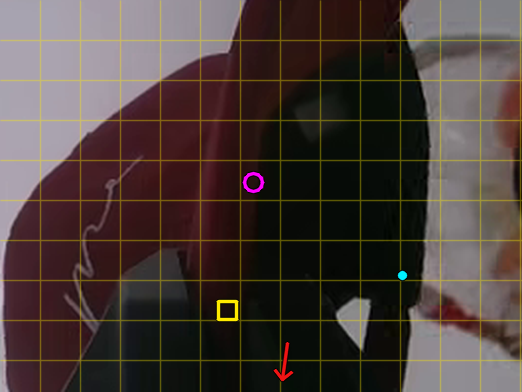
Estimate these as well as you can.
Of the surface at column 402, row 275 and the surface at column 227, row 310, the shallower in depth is the surface at column 227, row 310.
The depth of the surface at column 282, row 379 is 70 mm.
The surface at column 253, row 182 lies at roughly 83 mm from the camera.
